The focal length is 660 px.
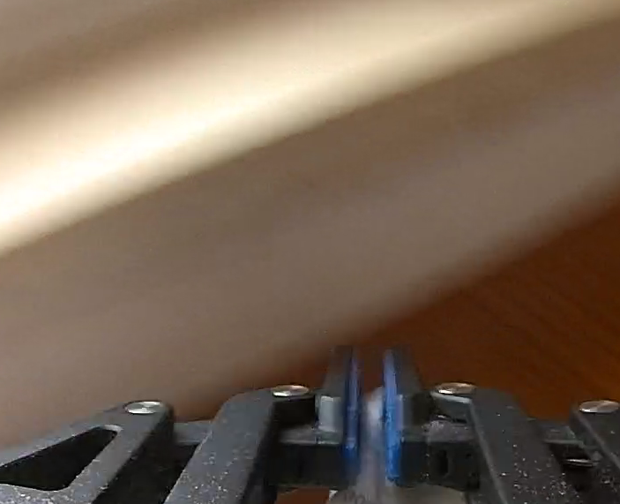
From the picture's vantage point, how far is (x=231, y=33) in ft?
0.733

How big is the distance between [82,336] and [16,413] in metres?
0.040

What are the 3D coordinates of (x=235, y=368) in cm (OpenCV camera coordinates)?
(-2.8, 4.4, 24.8)

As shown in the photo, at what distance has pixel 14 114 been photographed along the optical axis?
0.202 metres

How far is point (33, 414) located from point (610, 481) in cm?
19.9

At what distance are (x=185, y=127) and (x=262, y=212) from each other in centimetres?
3.0

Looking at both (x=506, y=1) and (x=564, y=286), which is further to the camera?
(x=564, y=286)

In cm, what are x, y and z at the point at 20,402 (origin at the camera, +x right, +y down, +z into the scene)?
(-10.2, 5.3, 21.4)

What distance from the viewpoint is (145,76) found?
0.204 meters

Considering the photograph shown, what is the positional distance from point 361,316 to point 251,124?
121 millimetres

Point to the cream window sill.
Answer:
(270, 92)

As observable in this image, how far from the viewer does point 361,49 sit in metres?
0.185

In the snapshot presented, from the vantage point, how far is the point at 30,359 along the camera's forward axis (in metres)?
0.208

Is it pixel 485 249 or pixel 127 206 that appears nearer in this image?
pixel 127 206

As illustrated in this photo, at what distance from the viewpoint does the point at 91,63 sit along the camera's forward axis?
22.8 cm

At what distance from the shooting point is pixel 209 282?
0.225 meters

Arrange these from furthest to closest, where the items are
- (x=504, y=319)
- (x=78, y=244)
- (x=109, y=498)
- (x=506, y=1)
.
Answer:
1. (x=504, y=319)
2. (x=506, y=1)
3. (x=78, y=244)
4. (x=109, y=498)

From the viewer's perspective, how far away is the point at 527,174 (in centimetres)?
26.8
